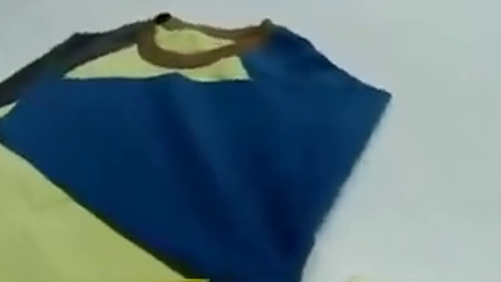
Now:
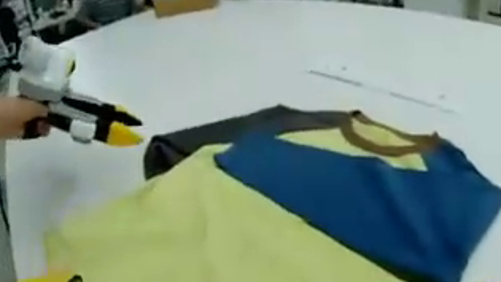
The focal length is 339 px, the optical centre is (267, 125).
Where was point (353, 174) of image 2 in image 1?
[140, 106]
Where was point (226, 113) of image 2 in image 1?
[28, 61]
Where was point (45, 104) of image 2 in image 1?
out of view
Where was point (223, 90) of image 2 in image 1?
[34, 33]
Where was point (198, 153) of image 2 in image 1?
out of view
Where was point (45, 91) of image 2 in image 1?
out of view
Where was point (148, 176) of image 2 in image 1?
out of view
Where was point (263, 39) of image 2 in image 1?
out of view
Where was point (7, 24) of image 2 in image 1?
out of view
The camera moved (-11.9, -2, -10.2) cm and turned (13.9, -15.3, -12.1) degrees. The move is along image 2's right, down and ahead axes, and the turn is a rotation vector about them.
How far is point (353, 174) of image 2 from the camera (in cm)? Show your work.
Same point in image 1: (140, 106)
Lens distortion: too large to triangulate
Estimated depth ≈ 34.5 cm
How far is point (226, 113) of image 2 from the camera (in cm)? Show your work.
Same point in image 1: (28, 61)
Lens distortion: too large to triangulate
Estimated depth ≈ 51.9 cm
